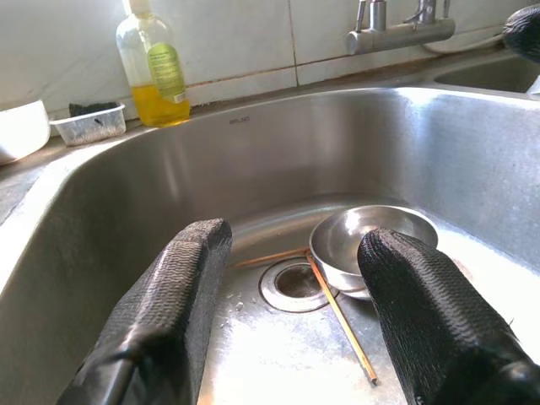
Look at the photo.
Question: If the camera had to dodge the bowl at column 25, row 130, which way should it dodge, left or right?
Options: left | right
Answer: right

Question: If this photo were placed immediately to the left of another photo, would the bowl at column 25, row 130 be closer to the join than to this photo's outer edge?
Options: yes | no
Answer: no

